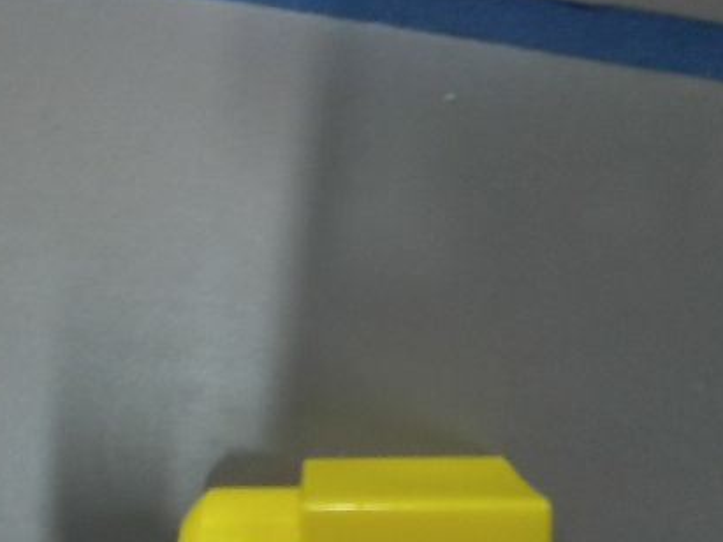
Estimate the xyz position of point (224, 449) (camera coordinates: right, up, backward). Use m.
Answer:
(-0.026, -0.034, -0.150)

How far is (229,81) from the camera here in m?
0.150

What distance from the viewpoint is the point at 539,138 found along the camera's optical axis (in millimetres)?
154

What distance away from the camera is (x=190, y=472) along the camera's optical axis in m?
0.149

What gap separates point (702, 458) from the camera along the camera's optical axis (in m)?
0.157

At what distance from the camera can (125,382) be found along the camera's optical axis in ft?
0.487

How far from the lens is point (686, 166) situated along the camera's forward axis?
0.156 m

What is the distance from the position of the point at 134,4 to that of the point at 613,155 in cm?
9.1

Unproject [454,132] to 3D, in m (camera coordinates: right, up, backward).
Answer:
(0.017, 0.025, -0.153)

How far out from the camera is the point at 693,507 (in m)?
0.157

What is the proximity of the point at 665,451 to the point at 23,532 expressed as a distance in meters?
0.122

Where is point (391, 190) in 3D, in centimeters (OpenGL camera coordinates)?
(0.5, 1.5, -15.2)

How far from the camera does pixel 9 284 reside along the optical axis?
147 millimetres

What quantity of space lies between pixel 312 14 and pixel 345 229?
0.039m

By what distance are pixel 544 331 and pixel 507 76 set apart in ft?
0.155

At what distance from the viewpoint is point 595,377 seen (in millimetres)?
155

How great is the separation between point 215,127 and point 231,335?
38 millimetres
